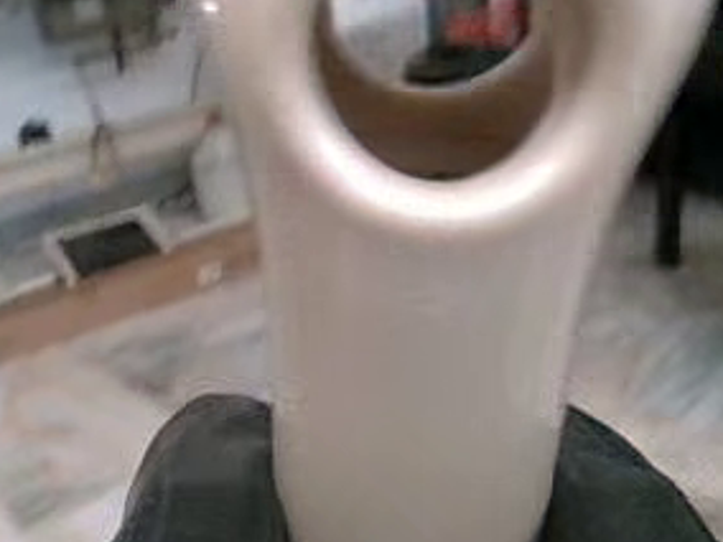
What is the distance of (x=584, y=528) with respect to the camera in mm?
74

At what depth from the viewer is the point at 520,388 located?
68 mm

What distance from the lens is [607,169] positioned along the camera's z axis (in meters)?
0.064

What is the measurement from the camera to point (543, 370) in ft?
0.226

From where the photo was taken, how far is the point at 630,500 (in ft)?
0.249

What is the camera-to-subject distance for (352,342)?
0.211 ft

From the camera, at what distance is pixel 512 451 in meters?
0.070

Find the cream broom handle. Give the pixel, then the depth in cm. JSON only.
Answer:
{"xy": [421, 278], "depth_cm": 6.1}

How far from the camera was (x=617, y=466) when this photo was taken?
81mm
